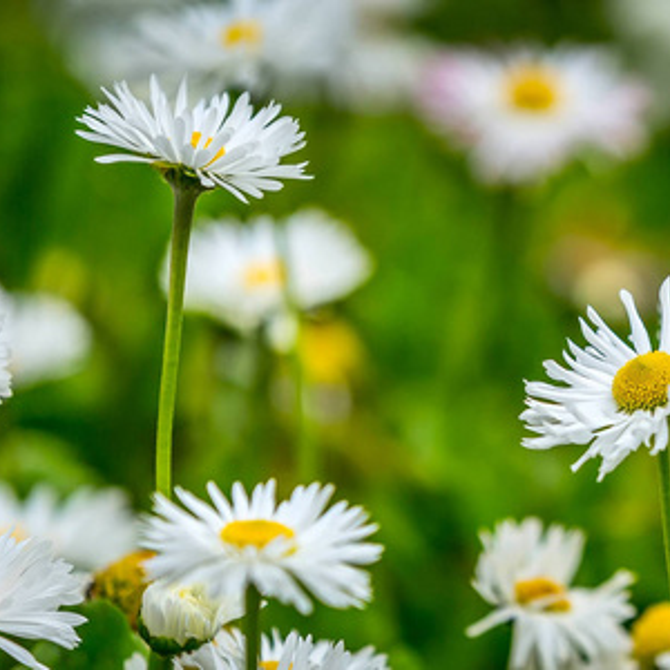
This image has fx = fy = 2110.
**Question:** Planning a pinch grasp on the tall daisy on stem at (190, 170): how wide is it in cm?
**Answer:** approximately 2.3 cm

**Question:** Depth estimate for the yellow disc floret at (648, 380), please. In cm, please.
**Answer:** approximately 21.4 cm

